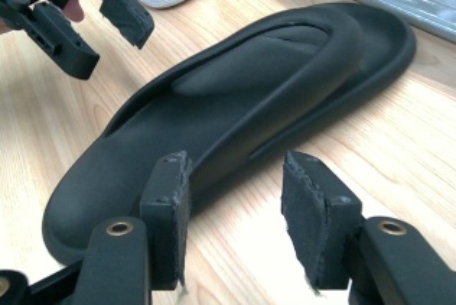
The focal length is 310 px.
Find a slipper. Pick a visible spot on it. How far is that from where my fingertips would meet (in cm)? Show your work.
Where the fingertips would meet: pixel (236, 178), depth ≈ 11.2 cm
Slipper: pixel (306, 62), depth ≈ 17.3 cm
Ahead = object depth - fingertip depth = 17.3 - 11.2 = 6.1 cm
Right of the fingertips ≈ 4.4 cm
Down from the fingertips ≈ -6.0 cm
Straight-line distance = sqrt(ahead^2 + right^2 + down^2) = sqrt(6.1^2 + 4.4^2 + (-6.0)^2) = 9.6 cm
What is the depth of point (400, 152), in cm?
19.2
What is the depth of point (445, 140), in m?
0.19
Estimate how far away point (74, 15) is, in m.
0.24
